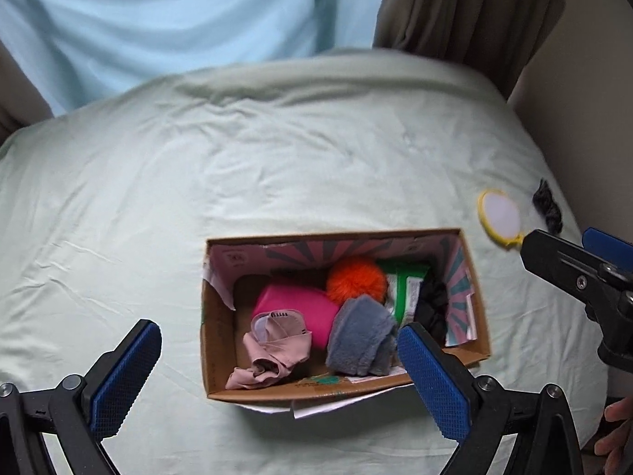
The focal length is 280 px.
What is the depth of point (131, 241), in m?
0.41
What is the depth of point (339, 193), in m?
0.43
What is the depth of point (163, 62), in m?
0.70
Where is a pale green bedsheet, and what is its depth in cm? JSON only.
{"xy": [143, 219], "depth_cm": 42.4}
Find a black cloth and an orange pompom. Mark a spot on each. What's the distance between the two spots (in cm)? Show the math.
Black cloth: at (431, 304), depth ≈ 33.2 cm
Orange pompom: at (356, 279), depth ≈ 31.7 cm
Gap in the image plane ≈ 12.1 cm
Depth gap = 33.2 − 31.7 = 1.5 cm
Straight-line distance = √(gap in the image plane² + depth gap²) = √(12.1² + 1.5²) = 12.2 cm
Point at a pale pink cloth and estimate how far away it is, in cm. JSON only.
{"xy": [276, 352], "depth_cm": 30.1}
